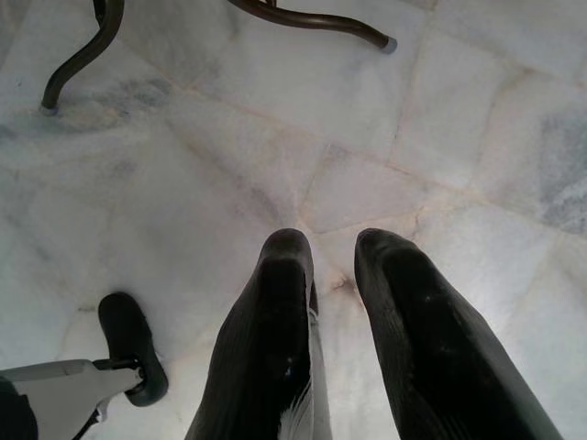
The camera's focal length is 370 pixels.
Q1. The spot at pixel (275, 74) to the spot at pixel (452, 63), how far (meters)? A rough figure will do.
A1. Approximately 0.33 meters.

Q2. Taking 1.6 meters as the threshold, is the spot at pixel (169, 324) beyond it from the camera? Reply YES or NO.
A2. NO

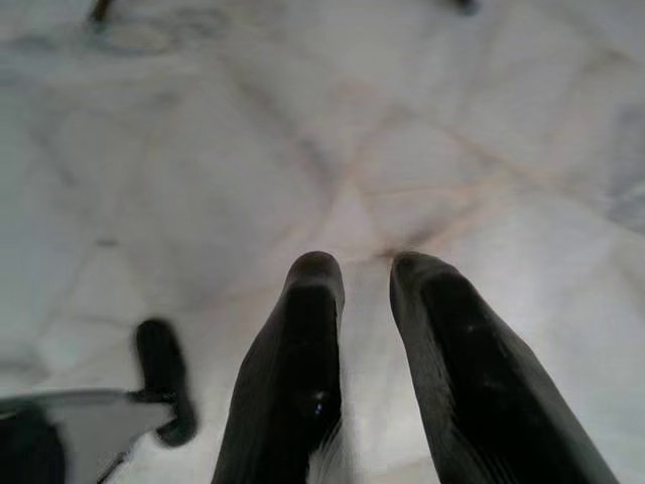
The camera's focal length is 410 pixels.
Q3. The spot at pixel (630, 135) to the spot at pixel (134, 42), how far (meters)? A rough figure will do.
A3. Approximately 0.92 meters.

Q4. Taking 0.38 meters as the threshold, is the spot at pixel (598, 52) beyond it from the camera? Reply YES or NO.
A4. YES

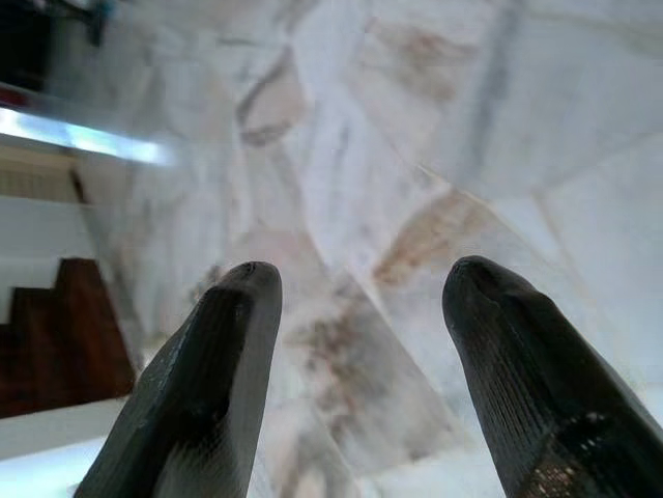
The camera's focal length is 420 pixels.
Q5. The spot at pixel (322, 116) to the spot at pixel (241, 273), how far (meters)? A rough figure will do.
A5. Approximately 1.08 meters.

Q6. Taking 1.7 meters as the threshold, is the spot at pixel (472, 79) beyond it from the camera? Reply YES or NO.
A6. NO

